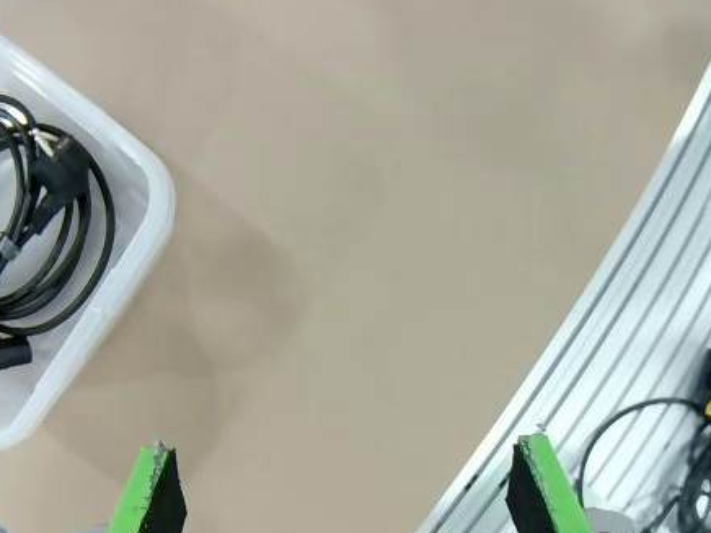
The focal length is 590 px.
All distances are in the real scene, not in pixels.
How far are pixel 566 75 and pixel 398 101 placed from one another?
145 millimetres

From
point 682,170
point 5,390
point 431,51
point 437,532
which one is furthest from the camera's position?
point 682,170

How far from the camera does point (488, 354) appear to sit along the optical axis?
0.431 meters

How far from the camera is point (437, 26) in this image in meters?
0.445

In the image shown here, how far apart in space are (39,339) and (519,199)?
37.8 centimetres

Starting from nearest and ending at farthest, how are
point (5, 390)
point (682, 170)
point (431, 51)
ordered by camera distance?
point (5, 390), point (431, 51), point (682, 170)

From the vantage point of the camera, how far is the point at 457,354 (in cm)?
43.0

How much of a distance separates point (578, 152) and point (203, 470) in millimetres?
381

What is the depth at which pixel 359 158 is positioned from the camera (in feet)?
1.420

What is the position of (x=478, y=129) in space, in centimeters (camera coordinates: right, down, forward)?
(9.5, -10.6, 44.2)

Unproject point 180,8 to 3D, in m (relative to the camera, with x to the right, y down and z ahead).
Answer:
(-0.139, -0.208, 0.430)

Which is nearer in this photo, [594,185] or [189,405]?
[189,405]

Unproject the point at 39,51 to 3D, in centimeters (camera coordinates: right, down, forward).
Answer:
(-25.8, -18.2, 41.9)

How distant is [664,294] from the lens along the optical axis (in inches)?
23.74

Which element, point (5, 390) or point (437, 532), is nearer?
point (5, 390)

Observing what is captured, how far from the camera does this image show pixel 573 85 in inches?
17.78

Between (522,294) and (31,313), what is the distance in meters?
0.370

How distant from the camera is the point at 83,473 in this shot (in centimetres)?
40.0

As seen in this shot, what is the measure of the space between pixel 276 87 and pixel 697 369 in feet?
1.801

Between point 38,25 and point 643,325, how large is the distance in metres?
0.666

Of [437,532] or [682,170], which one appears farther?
[682,170]

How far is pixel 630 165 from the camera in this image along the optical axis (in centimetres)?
45.1

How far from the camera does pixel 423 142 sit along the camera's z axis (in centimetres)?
43.8
